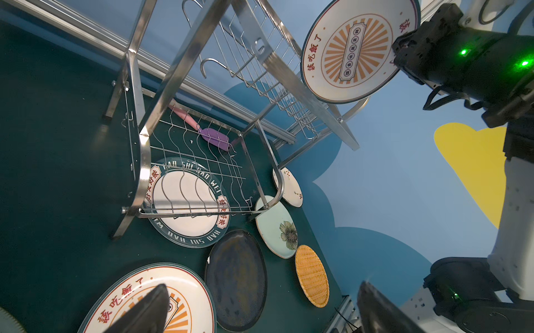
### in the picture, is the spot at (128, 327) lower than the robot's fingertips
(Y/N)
Y

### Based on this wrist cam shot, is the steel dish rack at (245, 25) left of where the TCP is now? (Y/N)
Y

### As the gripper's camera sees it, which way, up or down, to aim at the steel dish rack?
up

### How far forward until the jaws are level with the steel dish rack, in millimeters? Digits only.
115

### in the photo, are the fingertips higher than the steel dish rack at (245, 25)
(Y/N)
N

